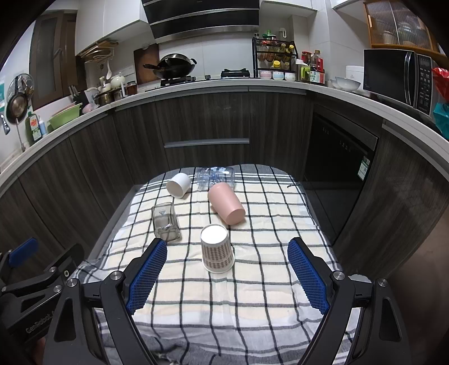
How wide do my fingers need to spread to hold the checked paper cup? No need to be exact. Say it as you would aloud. Six centimetres.
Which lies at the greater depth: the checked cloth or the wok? The wok.
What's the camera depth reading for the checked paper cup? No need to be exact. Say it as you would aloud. Thirty-one centimetres.
